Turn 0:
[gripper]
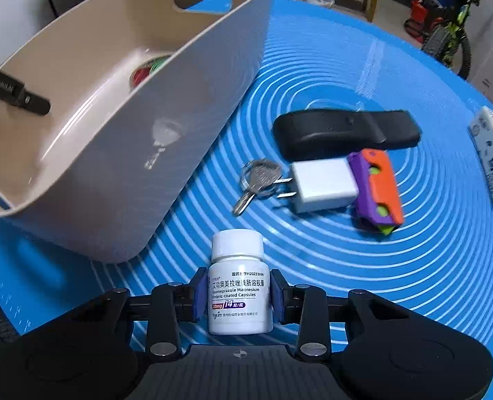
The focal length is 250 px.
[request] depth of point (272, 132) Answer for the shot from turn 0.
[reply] 9.3 in
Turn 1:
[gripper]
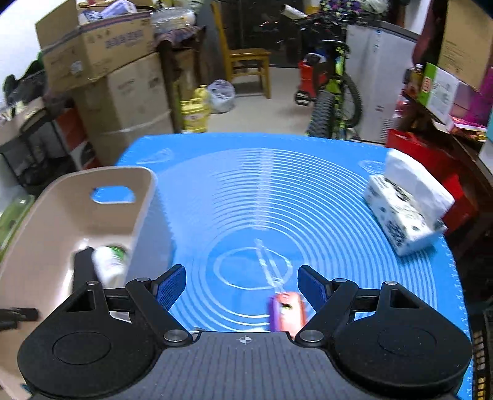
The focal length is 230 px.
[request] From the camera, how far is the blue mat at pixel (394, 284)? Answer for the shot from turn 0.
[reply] 6.8 in
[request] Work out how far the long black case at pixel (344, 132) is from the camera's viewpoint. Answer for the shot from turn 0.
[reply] 8.4 in
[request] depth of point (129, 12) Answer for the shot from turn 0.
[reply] 9.5 in
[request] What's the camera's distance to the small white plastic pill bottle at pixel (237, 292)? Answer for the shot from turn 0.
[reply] 4.7 in
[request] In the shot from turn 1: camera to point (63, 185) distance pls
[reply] 10.5 in
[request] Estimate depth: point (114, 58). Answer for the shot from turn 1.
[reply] 24.2 in
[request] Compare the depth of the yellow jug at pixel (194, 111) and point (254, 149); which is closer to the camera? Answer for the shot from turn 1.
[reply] point (254, 149)
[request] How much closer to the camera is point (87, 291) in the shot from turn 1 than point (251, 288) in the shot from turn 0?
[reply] 1.8 in
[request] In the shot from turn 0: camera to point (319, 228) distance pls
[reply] 7.6 in
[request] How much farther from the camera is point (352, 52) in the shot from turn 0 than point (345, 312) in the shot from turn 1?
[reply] 9.9 in
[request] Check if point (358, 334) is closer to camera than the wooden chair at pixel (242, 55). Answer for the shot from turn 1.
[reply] yes
